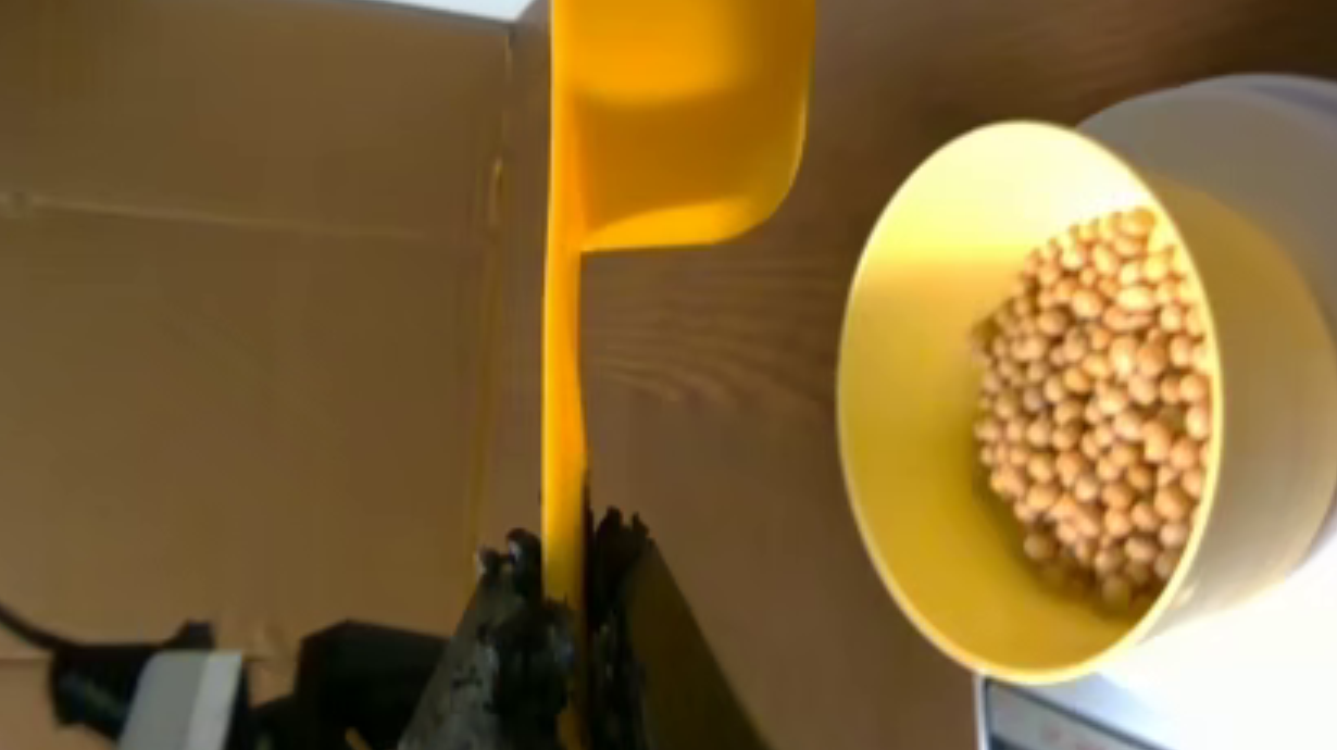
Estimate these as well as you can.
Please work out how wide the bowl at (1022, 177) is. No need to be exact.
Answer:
12 cm
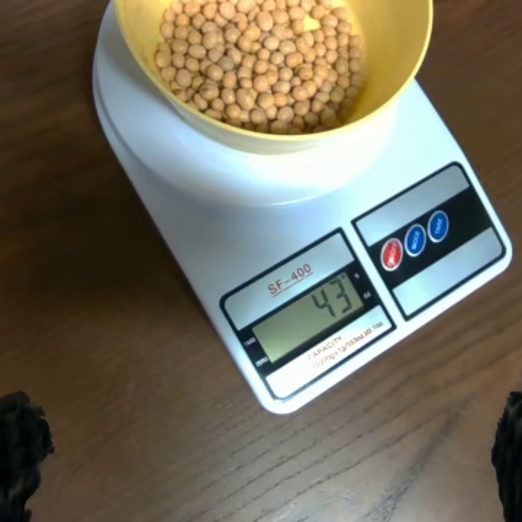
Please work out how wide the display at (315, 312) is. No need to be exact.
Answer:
2 cm
